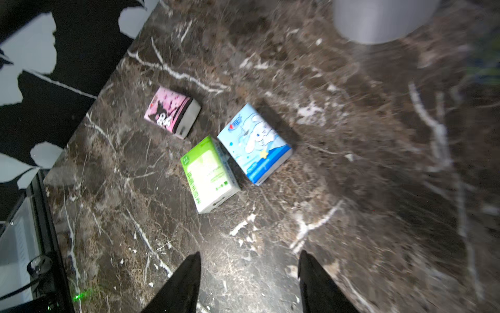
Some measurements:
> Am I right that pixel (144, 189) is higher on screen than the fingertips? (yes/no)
yes
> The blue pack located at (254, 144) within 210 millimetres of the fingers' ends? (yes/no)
yes
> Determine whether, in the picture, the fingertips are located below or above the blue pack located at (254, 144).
below
